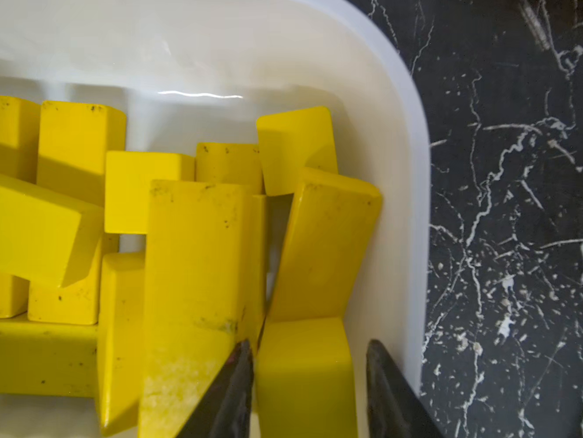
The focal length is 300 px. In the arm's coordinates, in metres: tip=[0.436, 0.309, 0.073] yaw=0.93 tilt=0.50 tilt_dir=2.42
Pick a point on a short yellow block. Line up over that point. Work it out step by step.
Short yellow block: pixel (305, 381)
Spot straight below the gripper: (312, 357)
Offset right in the image ≈ -0.002 m
Offset up in the image ≈ -0.004 m
Image right, in the arm's axes = (cos(yaw), sin(yaw)) = (cos(0.93), sin(0.93)) = (0.598, 0.802)
Image up, in the arm's axes = (-sin(yaw), cos(yaw)) = (-0.802, 0.598)
Move = offset right * image right + offset up * image up = -0.002 * (0.598, 0.802) + (-0.004) * (-0.802, 0.598) = (0.002, -0.004) m
Goal = tip + move = (0.436, 0.309) + (0.002, -0.004) = (0.438, 0.305) m
Distance to move = sqrt(0.002^2 + (-0.004)^2) = 0.004 m
Already lined up (within 0.02 m)? 0.004 < 0.02, so yes
